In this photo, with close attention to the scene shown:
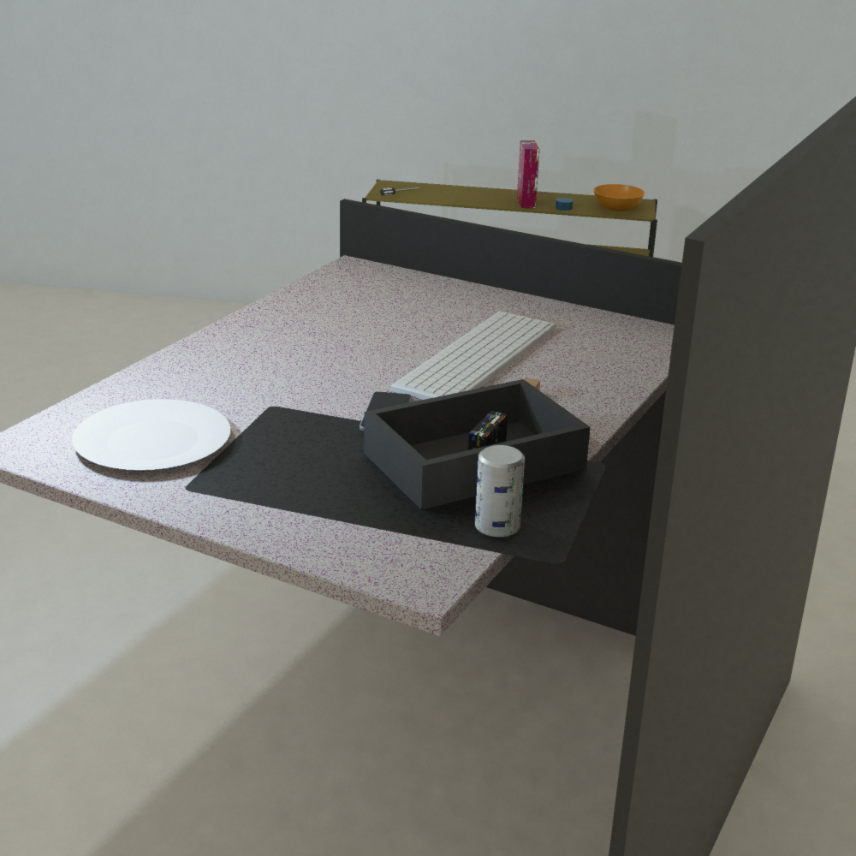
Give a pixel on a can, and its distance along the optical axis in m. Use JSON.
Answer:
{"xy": [499, 491], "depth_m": 1.764}

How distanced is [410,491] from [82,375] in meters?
2.520

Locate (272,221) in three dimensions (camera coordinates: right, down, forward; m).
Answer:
(-0.573, -0.763, 4.592)

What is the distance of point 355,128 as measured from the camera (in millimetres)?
4386

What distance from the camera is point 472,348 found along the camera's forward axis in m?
2.382

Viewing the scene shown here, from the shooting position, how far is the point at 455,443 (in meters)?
2.058

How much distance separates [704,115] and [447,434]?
2.509 metres

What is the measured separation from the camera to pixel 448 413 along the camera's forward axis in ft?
6.753

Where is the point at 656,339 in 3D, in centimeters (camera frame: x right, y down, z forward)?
(45.9, -17.7, 249.2)

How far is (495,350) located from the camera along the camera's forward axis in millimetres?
2379

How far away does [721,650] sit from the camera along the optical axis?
6.214ft

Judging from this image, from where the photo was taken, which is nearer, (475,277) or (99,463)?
(99,463)

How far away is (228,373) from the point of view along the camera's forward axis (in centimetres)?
229.2

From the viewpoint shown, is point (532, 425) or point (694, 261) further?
point (532, 425)

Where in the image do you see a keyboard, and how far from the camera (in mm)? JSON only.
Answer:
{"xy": [474, 356], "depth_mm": 2349}

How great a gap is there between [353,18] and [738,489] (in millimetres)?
2990

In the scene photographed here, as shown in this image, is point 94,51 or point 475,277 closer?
point 475,277

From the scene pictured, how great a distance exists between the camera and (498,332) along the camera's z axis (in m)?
2.458

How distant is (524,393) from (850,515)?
1.702 metres
